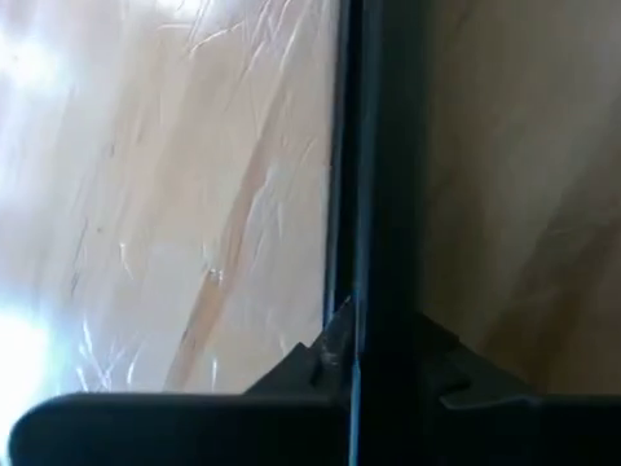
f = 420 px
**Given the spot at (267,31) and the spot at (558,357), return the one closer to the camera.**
the spot at (558,357)

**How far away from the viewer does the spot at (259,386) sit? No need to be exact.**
roughly 6 cm

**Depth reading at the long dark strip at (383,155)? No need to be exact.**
roughly 10 cm

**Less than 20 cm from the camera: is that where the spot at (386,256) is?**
yes

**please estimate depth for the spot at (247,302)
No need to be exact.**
roughly 14 cm

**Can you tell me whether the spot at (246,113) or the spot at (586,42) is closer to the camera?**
the spot at (586,42)

